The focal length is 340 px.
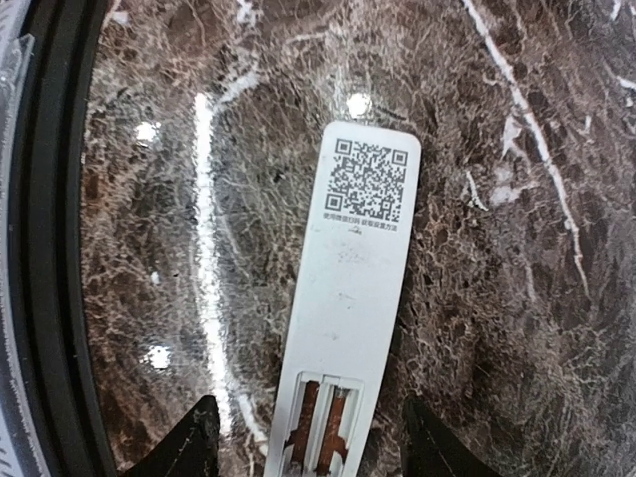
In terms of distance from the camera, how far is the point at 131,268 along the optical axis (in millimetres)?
134

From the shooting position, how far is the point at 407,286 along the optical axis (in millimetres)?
133

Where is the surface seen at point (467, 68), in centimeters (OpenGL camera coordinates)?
(7.0, 7.9, -13.6)

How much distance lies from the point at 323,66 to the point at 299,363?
12.0 centimetres

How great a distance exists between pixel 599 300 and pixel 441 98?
0.127 m

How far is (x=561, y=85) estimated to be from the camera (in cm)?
13.5

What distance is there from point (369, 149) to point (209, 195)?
6.7cm

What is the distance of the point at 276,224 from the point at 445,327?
81 millimetres

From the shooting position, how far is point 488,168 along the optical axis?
0.440ft

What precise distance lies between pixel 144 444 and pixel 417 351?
0.135 metres

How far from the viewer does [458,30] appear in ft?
0.449

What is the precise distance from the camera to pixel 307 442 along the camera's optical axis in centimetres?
11.8

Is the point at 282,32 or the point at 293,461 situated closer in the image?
the point at 293,461

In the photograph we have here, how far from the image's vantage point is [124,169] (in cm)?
13.6

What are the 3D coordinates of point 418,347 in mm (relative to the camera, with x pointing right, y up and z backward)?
(41, -44, -132)

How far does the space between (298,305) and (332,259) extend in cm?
1.9

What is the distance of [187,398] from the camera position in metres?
0.131

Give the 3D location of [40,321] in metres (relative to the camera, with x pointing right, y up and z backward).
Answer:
(-0.143, -0.043, -0.133)

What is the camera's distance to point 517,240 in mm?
133
